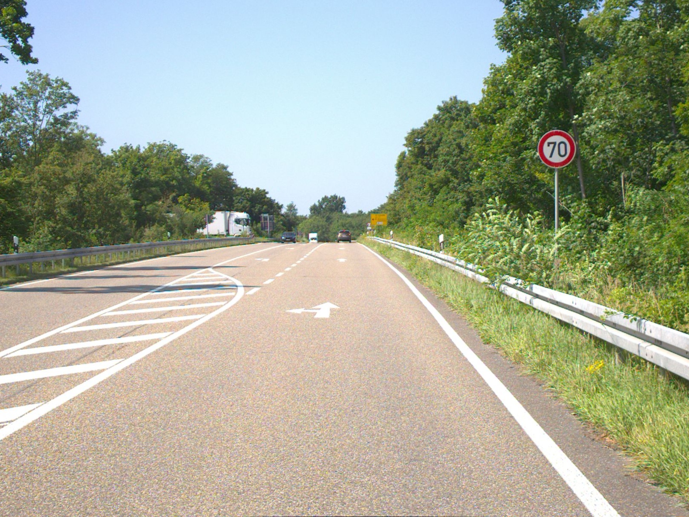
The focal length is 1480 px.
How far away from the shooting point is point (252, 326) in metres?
22.4

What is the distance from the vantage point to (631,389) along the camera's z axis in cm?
1118

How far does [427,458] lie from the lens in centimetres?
968

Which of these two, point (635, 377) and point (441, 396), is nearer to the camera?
point (635, 377)

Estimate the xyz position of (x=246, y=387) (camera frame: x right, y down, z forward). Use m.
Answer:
(-0.92, 1.21, 13.94)

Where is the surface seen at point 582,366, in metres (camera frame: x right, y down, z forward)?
(2.16, 0.97, 13.39)

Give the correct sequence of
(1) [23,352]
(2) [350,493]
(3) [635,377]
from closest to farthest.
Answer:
1. (2) [350,493]
2. (3) [635,377]
3. (1) [23,352]

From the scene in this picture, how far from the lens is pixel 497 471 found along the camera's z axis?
919 cm

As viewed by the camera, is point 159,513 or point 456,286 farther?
point 456,286

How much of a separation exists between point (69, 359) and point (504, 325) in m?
5.98

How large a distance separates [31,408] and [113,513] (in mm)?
4621

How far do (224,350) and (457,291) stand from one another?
13.7m

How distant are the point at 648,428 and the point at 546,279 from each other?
942cm

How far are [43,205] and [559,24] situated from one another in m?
36.7

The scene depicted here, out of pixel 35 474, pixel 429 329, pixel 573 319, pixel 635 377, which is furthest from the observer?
pixel 429 329

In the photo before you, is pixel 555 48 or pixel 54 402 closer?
pixel 54 402

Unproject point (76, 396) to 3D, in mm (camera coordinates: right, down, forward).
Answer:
(-2392, 1221, 13189)

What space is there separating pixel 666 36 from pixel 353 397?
101ft

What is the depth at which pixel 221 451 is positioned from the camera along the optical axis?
33.0 feet

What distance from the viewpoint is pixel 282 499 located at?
8395 mm

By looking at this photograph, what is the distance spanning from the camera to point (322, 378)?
49.1ft

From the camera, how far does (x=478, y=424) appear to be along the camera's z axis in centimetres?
1146

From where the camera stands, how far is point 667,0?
163 feet
